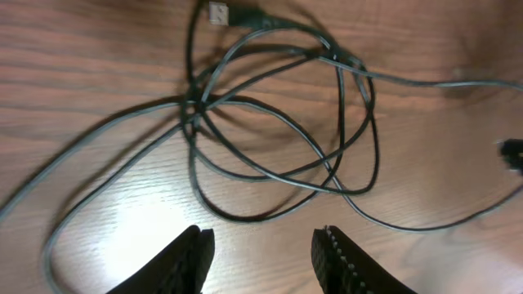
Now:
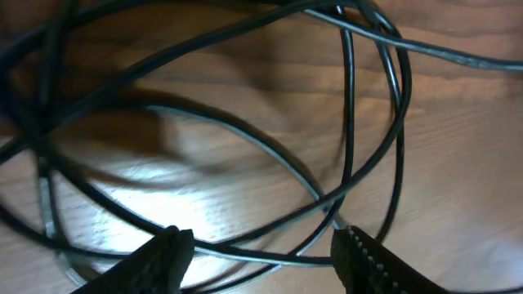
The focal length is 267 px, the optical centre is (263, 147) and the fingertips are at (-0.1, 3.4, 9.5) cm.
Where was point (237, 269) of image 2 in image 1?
[283, 204]
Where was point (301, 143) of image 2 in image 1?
[314, 129]
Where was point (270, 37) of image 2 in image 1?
[300, 70]
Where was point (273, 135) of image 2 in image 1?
[299, 124]
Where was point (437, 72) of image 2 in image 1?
[394, 92]
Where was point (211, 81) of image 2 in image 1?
[270, 92]
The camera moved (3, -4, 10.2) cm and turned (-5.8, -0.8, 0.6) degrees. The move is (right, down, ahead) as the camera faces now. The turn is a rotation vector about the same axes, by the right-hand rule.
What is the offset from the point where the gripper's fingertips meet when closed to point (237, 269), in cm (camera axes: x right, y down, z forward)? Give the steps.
In image 1: (283, 204)
Lens distortion: small
Without the rotation = (283, 204) rotated by (5.8, 0.8, -0.6) degrees = (287, 176)
Disparity in y = 176 − 269 = -93 px
Pixels from centre = 176 − 147 = 29 px
Depth = (focal length × move down − pixels from centre × move ahead) ÷ disparity = (267 × (-4) − 29 × 10.2) ÷ (-93) = (-1068 − 295.8) ÷ (-93) = -1363.8 ÷ (-93) = 14.7 cm
Right of the camera = (x − centre x) × depth ÷ focal length = (237 − 263) × 14.7 ÷ 267 = -1.4 cm
Down from the camera = (y − centre y) × depth ÷ focal length = (269 − 147) × 14.7 ÷ 267 = 6.7 cm
Offset = (right, down, depth) − fingertips = (-1.4, 6.7, 14.7) − (-0.1, 3.4, 9.5) = (-1.3, 3.3, 5.2) cm
Is that point where the fingertips would close? no
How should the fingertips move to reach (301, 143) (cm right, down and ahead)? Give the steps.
In image 1: (314, 129)
Lens distortion: small
Without the rotation = (314, 129) rotated by (5.8, 0.8, -0.6) degrees = (318, 101)
Disparity in y = 101 − 143 = -42 px
Pixels from centre = 101 − 147 = -46 px
Depth = (focal length × move down − pixels from centre × move ahead) ÷ disparity = (267 × (-4) − (-46) × 10.2) ÷ (-42) = (-1068 − (-469.2)) ÷ (-42) = -598.8 ÷ (-42) = 14.3 cm
Right of the camera = (x − centre x) × depth ÷ focal length = (301 − 263) × 14.3 ÷ 267 = 2.0 cm
Down from the camera = (y − centre y) × depth ÷ focal length = (143 − 147) × 14.3 ÷ 267 = -0.2 cm
Offset = (right, down, depth) − fingertips = (2.0, -0.2, 14.3) − (-0.1, 3.4, 9.5) = (2.1, -3.6, 4.8) cm
Is that point where the fingertips would close? no
